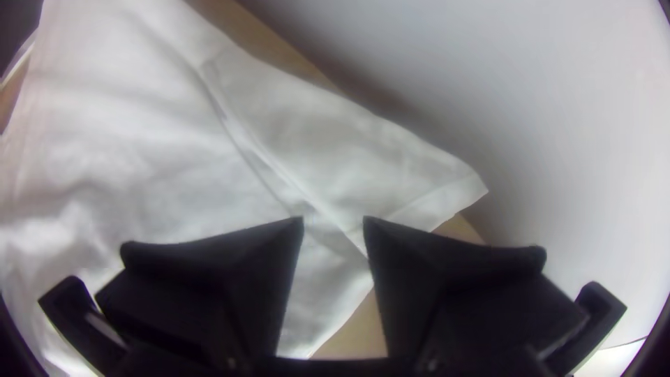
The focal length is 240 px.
Q1. What's the distance from my viewpoint to the spot at [428, 61]?
A. 25.9 centimetres B. 39.3 centimetres
A1. A. 25.9 centimetres

Q2. What's the distance from my viewpoint to the spot at [343, 267]?
A. 25.2 centimetres B. 40.9 centimetres C. 15.5 centimetres
A2. C. 15.5 centimetres

Q3. What's the distance from my viewpoint to the spot at [493, 102]?
A. 22.4 centimetres B. 11.7 centimetres
A3. A. 22.4 centimetres

Q4. What's the distance from my viewpoint to the spot at [161, 165]?
A. 9.4 centimetres B. 6.0 centimetres C. 14.5 centimetres D. 22.6 centimetres
A4. C. 14.5 centimetres

Q5. What's the distance from my viewpoint to the spot at [194, 105]?
A. 16.8 centimetres B. 34.1 centimetres C. 8.3 centimetres
A5. A. 16.8 centimetres

Q6. What's the distance from my viewpoint to the spot at [426, 83]?
A. 16.5 centimetres B. 9.7 centimetres C. 27.9 centimetres
A6. C. 27.9 centimetres

Q7. Distance of the spot at [185, 38] from the lens?
A. 12.4 centimetres B. 20.8 centimetres C. 34.8 centimetres D. 7.4 centimetres
A7. B. 20.8 centimetres

